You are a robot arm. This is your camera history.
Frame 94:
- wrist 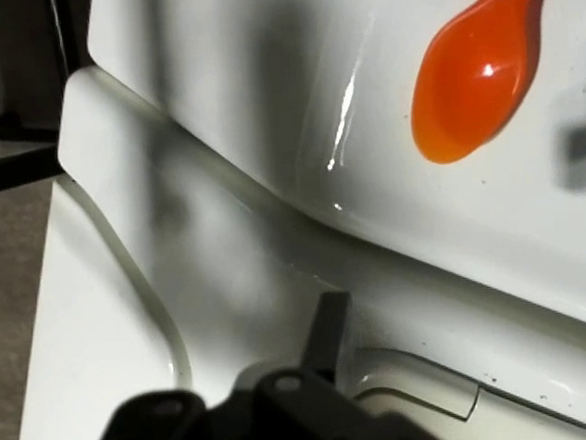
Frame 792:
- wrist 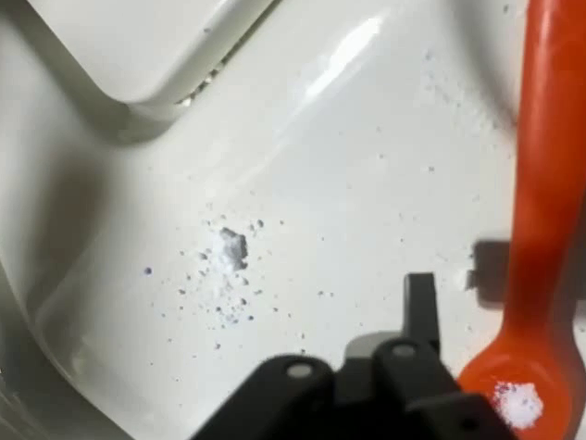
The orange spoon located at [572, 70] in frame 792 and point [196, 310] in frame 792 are 13.9 centimetres apart.
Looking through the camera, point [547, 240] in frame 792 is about 16.1 centimetres away.
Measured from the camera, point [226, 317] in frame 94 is 30.5 centimetres away.
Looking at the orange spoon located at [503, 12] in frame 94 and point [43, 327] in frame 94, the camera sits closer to the orange spoon located at [503, 12] in frame 94.
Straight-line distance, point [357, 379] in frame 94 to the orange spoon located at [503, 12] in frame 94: 15.1 centimetres.
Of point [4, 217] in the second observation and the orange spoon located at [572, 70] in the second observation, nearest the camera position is the orange spoon located at [572, 70] in the second observation.
